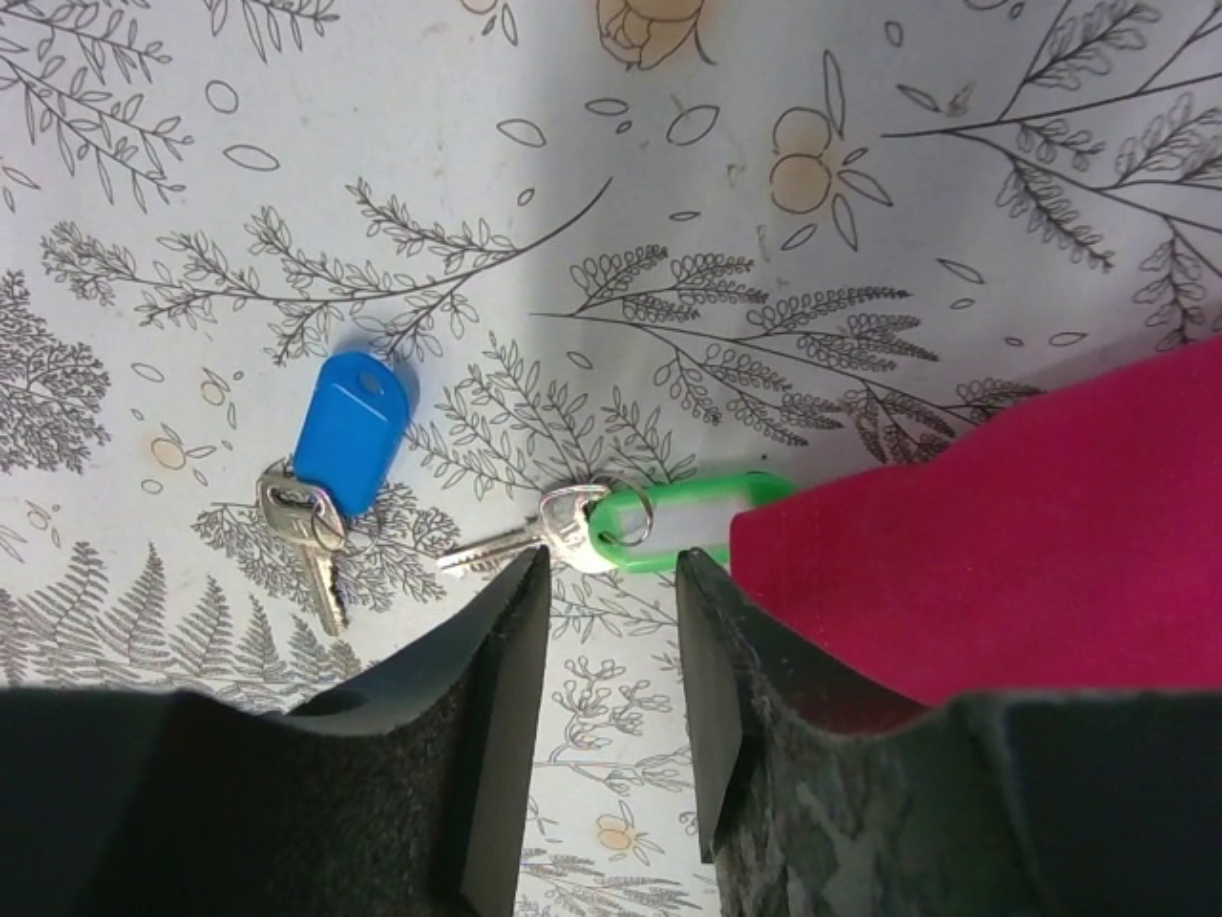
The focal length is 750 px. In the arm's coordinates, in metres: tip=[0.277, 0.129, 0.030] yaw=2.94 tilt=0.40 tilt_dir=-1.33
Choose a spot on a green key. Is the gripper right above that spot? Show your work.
Green key: at (694, 511)
Where the gripper would land: (634, 497)
Offset right in the image: about 0.013 m
Offset up in the image: about -0.002 m
Image right, in the arm's axes = (cos(yaw), sin(yaw)) = (cos(2.94), sin(2.94)) = (-0.980, 0.200)
Image up, in the arm's axes = (-sin(yaw), cos(yaw)) = (-0.200, -0.980)
Move = offset right * image right + offset up * image up = 0.013 * (-0.980, 0.200) + (-0.002) * (-0.200, -0.980) = (-0.012, 0.005) m
New position = tip + move = (0.277, 0.129) + (-0.012, 0.005) = (0.265, 0.134) m
Length of the move = sqrt((-0.012)^2 + 0.005^2) = 0.013 m
Lined up (within 0.02 m)? 0.013 < 0.02, so yes
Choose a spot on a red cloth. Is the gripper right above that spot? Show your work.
Red cloth: at (1045, 554)
Where the gripper would land: (634, 497)
Offset right in the image: about 0.077 m
Offset up in the image: about 0.011 m (measured parallel to the ground, though from here the point appears below the landing spot)
Image right, in the arm's axes = (cos(yaw), sin(yaw)) = (cos(2.94), sin(2.94)) = (-0.980, 0.200)
Image up, in the arm's axes = (-sin(yaw), cos(yaw)) = (-0.200, -0.980)
Move = offset right * image right + offset up * image up = 0.077 * (-0.980, 0.200) + 0.011 * (-0.200, -0.980) = (-0.078, 0.005) m
New position = tip + move = (0.277, 0.129) + (-0.078, 0.005) = (0.199, 0.134) m
Length of the move = sqrt((-0.078)^2 + 0.005^2) = 0.078 m
Lined up (within 0.02 m)? 0.078 >= 0.02, so no
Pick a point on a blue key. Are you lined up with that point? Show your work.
Blue key: at (358, 415)
Where the gripper would land: (634, 497)
Offset right in the image: about -0.061 m
Offset up in the image: about 0.019 m
Image right, in the arm's axes = (cos(yaw), sin(yaw)) = (cos(2.94), sin(2.94)) = (-0.980, 0.200)
Image up, in the arm's axes = (-sin(yaw), cos(yaw)) = (-0.200, -0.980)
Move = offset right * image right + offset up * image up = -0.061 * (-0.980, 0.200) + 0.019 * (-0.200, -0.980) = (0.056, -0.031) m
New position = tip + move = (0.277, 0.129) + (0.056, -0.031) = (0.333, 0.098) m
Length of the move = sqrt(0.056^2 + (-0.031)^2) = 0.064 m
Lined up (within 0.02 m)? 0.064 >= 0.02, so no
